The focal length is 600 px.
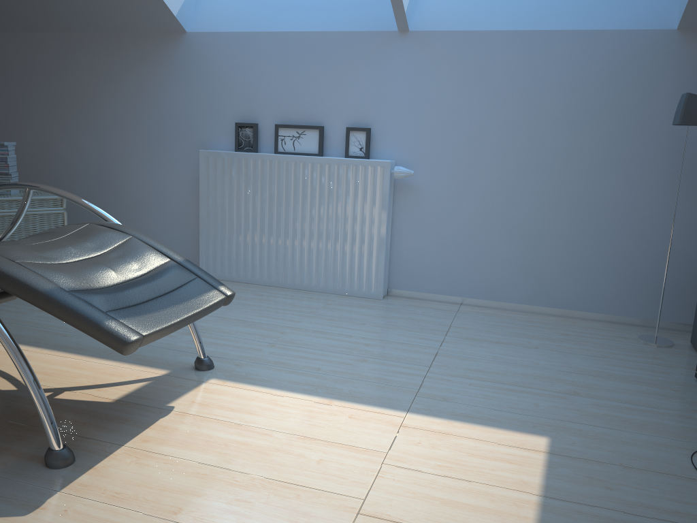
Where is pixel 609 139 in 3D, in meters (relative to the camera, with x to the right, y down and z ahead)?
(1.35, -0.63, 3.11)

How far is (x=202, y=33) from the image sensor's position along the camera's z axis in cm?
367

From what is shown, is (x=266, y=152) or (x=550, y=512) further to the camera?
(x=266, y=152)

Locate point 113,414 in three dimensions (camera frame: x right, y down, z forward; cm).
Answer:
(-76, 49, 195)

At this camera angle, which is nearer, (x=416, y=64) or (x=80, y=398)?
(x=80, y=398)

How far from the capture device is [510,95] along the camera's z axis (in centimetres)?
322

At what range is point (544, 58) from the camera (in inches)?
124

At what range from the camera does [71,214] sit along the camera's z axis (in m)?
4.20

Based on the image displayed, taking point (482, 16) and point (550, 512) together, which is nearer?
point (550, 512)

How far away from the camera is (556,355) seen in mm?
2706

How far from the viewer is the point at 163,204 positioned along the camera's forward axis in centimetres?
397

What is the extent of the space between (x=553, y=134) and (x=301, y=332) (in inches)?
66.1

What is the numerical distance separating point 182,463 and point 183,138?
8.57 ft

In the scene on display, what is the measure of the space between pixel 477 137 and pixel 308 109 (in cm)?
100

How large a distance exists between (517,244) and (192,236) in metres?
2.04

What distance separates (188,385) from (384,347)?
902mm

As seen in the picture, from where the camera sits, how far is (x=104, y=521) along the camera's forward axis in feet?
4.63

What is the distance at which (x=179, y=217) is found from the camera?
3947 millimetres

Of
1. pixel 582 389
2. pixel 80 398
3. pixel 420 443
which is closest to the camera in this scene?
pixel 420 443

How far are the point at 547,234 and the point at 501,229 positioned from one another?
0.81ft

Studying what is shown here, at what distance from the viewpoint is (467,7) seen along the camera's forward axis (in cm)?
328

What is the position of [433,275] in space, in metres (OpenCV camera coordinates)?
(0.49, 0.08, 3.51)

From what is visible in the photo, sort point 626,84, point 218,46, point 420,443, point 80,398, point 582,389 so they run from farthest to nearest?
1. point 218,46
2. point 626,84
3. point 582,389
4. point 80,398
5. point 420,443
